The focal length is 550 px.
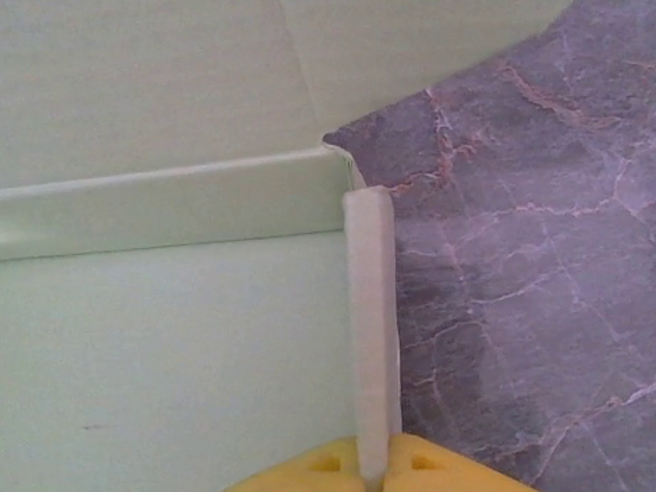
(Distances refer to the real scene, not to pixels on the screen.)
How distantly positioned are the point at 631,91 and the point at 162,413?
5.19 inches

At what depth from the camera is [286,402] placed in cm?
12.2

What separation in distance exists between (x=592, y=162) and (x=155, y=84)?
4.26 inches

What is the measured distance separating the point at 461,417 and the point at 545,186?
57mm

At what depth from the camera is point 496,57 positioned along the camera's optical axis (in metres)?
0.128

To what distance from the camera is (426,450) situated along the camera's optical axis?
0.081m

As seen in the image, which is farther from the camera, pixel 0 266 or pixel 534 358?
pixel 0 266

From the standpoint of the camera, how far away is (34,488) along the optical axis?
13.1cm

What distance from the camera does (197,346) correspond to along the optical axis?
0.418ft

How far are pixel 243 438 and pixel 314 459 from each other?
0.046 meters

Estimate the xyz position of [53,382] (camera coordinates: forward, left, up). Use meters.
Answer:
(0.133, 0.064, -0.032)

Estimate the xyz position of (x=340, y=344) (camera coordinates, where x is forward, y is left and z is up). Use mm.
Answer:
(121, -3, -22)

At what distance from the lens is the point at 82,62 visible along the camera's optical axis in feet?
0.478

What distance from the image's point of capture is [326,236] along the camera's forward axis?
12.5 centimetres

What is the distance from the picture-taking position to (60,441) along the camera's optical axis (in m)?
0.131

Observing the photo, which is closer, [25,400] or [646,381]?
[646,381]

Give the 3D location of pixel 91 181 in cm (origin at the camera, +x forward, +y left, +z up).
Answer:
(10.8, 4.5, 1.2)

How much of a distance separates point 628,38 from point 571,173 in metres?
0.036

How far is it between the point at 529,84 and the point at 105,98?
0.345 ft

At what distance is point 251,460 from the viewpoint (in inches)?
4.80
